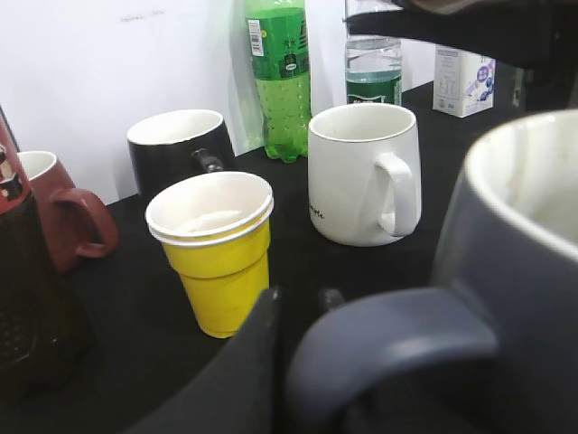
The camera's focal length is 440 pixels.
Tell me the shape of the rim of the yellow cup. Round, like a circle
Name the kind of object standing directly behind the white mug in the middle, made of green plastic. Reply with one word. Bottle
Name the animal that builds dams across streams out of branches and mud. The beaver
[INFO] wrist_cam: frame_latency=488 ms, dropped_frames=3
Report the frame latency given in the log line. The frame latency is 488 ms.
Which of the two, the surface at (488, 127) or the surface at (130, 219), is further from the camera? the surface at (488, 127)
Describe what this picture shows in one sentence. Several mugs, a stack of yellow disposable cups, bottles and a small carton stand on a dark surface, with a large blurry mug close to the camera.
quick q: the yellow cup located at (214, 254) under 10 cm from the cam? Reply YES or NO. NO
